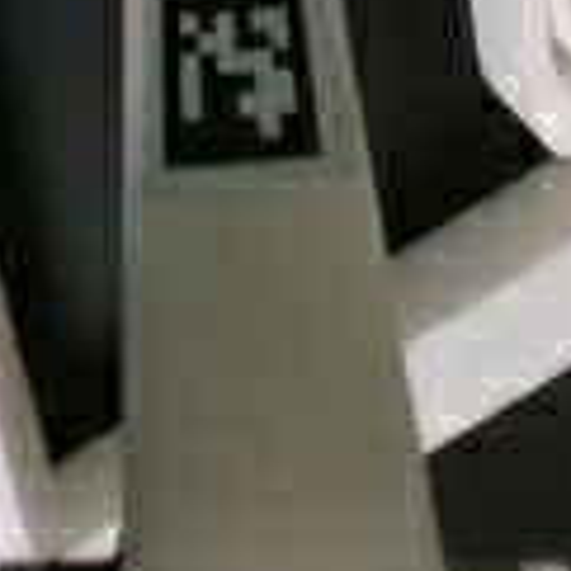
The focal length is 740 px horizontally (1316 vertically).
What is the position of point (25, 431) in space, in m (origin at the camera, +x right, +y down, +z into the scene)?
(-0.073, 0.023, 0.205)

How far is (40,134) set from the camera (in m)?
0.199

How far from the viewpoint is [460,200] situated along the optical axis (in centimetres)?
22.6

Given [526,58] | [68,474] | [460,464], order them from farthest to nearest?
[460,464], [68,474], [526,58]

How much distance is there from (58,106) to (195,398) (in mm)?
135

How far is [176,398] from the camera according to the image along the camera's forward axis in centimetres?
7.8

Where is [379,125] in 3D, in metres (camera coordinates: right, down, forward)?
(0.027, -0.026, 0.216)

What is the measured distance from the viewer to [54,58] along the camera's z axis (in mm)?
195

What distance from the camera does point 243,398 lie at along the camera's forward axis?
3.09 inches

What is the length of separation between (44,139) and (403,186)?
103 millimetres

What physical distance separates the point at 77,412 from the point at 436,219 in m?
0.111

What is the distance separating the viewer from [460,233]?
22.3cm

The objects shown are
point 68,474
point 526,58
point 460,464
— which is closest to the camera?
point 526,58

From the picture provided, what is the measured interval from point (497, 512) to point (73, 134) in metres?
0.153

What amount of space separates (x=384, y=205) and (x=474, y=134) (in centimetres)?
2.8

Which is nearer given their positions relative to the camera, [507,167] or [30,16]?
[30,16]

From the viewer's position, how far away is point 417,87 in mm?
216

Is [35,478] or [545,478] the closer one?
[35,478]

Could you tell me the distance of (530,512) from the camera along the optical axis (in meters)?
0.257

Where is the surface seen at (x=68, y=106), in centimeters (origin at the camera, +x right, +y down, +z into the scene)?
(-5.9, -2.7, 19.8)

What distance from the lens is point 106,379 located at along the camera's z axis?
21.7 centimetres

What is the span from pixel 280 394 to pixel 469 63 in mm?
154
